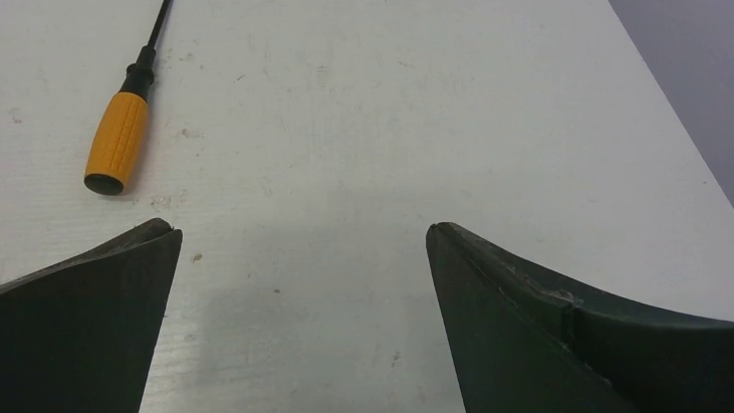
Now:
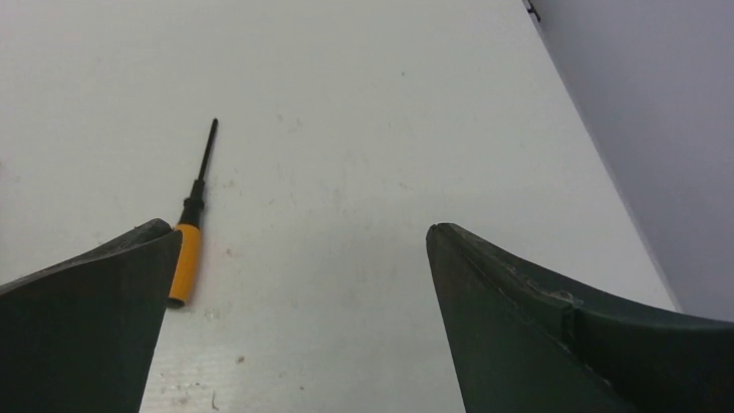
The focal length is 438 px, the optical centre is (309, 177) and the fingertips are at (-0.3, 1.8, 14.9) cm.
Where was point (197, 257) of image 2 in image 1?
[143, 135]
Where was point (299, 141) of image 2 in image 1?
[275, 12]
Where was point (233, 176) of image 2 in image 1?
[192, 48]
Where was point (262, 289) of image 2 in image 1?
[227, 175]
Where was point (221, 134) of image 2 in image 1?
[178, 2]
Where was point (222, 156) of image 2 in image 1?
[179, 26]
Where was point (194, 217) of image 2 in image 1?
[139, 86]
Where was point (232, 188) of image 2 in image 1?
[191, 61]
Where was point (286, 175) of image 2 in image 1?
[259, 48]
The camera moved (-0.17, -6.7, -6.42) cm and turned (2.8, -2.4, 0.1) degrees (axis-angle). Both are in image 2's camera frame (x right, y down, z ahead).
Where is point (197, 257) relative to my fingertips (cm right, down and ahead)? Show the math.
In image 1: (143, 135)
Lens distortion: small
Corrected for the turn = (143, 135) rotated by (-2.8, 2.4, -0.1) degrees = (164, 157)
Shift in y = 157 - 257 = -100 px
Pixels from centre = 157 - 177 = -20 px
Depth = (focal length * move down - pixels from centre * move ahead) / shift = (438 * (-6.7) - (-20) * (-6.42)) / (-100) = (-2934.6 - 128.4) / (-100) = -3063 / (-100) = 30.6 cm
Right of the camera = (x - centre x) * depth / focal length = (197 - 309) * 30.6 / 438 = -7.8 cm
Down from the camera = (y - centre y) * depth / focal length = (257 - 177) * 30.6 / 438 = 5.6 cm
Offset = (right, down, depth) - fingertips = (-7.8, 5.6, 30.6) - (-0.3, 1.8, 14.9) = (-7.5, 3.8, 15.7) cm
If I closed now, would that point be between the fingertips? no
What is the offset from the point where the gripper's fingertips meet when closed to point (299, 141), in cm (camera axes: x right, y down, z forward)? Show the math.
In image 1: (275, 12)
Lens distortion: small
Corrected for the turn = (275, 12) rotated by (-2.8, 2.4, -0.1) degrees = (294, 36)
Shift in y = 36 - 141 = -105 px
Pixels from centre = 36 - 177 = -141 px
Depth = (focal length * move down - pixels from centre * move ahead) / shift = (438 * (-6.7) - (-141) * (-6.42)) / (-105) = (-2934.6 - 905.22) / (-105) = -3839.82 / (-105) = 36.6 cm
Right of the camera = (x - centre x) * depth / focal length = (299 - 309) * 36.6 / 438 = -0.8 cm
Down from the camera = (y - centre y) * depth / focal length = (141 - 177) * 36.6 / 438 = -3.0 cm
Offset = (right, down, depth) - fingertips = (-0.8, -3.0, 36.6) - (-0.3, 1.8, 14.9) = (-0.5, -4.8, 21.7) cm
If I closed now, would that point be between the fingertips? no
